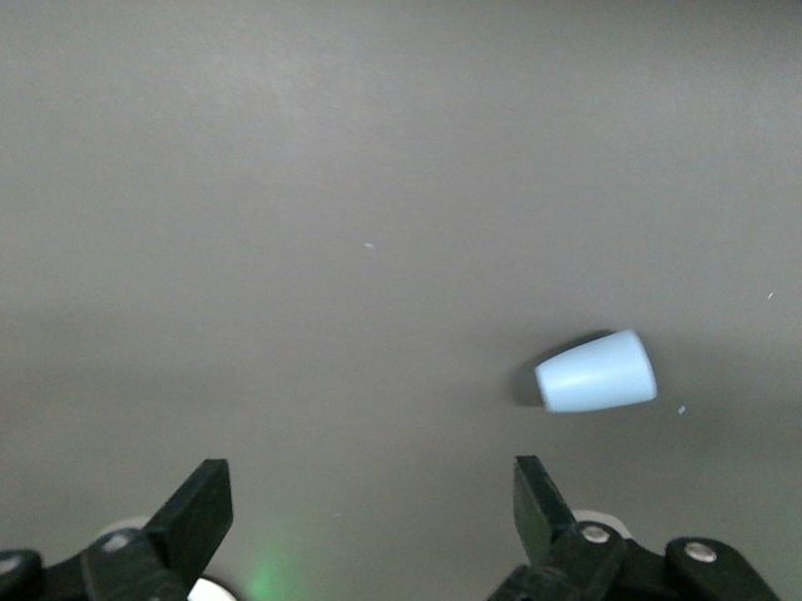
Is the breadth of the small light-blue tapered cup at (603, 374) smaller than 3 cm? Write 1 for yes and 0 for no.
0
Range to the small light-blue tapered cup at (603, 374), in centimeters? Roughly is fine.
49
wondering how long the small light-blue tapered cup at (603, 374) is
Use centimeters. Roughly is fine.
11
